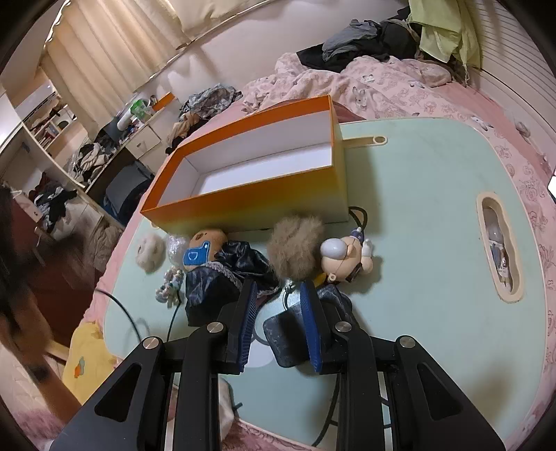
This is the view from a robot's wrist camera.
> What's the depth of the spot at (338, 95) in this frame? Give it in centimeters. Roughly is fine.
I'd say 48 centimeters.
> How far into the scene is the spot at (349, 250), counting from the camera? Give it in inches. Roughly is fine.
That's 6 inches.
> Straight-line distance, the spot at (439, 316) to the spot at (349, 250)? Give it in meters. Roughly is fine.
~0.09 meters
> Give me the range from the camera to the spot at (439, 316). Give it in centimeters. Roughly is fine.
Somewhere near 12 centimeters.
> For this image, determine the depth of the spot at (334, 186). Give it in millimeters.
Close to 165 millimeters.
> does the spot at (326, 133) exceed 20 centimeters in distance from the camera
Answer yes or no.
yes
